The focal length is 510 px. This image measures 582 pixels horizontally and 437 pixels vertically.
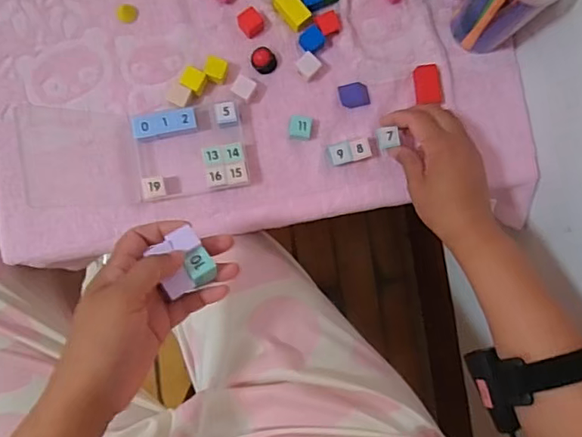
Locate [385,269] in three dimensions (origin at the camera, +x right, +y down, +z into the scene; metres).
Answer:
(0.201, 0.109, 1.089)

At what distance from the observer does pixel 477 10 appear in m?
0.533

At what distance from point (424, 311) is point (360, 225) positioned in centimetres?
22.4

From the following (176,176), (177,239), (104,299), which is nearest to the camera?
(104,299)

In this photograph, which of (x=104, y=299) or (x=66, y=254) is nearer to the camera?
(x=104, y=299)

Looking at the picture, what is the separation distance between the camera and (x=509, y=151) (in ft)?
1.840

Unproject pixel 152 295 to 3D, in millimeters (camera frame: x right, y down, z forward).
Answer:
(-105, 59, 388)

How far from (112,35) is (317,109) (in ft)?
0.759

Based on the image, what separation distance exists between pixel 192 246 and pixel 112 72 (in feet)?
0.840

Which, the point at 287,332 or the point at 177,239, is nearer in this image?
the point at 177,239

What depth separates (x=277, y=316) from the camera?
0.488 metres

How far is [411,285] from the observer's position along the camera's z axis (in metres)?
1.078

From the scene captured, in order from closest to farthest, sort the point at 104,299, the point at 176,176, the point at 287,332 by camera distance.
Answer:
the point at 104,299 < the point at 287,332 < the point at 176,176

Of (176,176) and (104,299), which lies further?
(176,176)

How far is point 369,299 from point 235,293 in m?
0.641

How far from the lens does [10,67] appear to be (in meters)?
0.531

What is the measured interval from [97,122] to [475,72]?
413 millimetres

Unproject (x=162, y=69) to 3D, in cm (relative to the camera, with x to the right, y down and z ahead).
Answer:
(-13.6, -15.8, 54.0)

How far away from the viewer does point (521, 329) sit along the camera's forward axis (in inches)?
15.95

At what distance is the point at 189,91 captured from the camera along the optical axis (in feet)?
1.709

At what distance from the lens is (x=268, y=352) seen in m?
0.463

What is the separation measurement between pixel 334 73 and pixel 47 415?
413mm

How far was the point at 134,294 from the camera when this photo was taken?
1.094 feet
